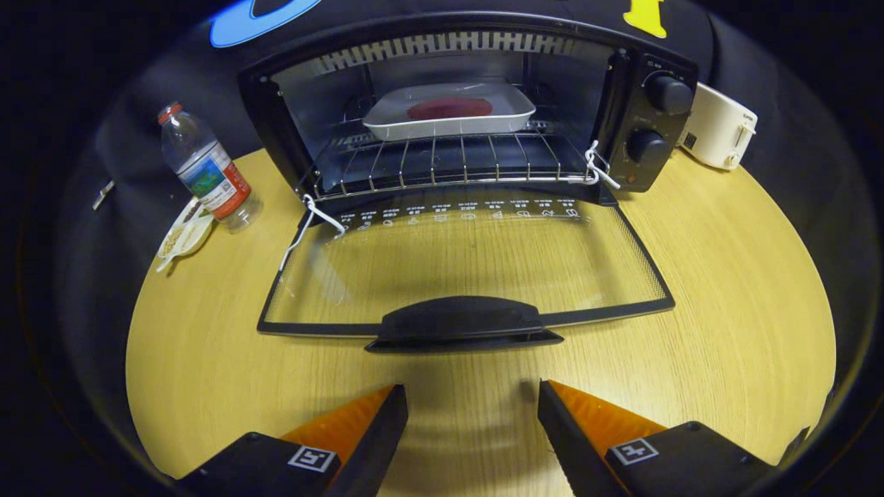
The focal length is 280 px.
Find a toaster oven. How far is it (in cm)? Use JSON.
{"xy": [464, 112], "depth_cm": 20.8}
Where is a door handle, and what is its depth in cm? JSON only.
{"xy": [464, 323], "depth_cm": 14.3}
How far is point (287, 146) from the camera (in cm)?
15.9
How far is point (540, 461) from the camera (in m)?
0.13
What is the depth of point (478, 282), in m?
0.20
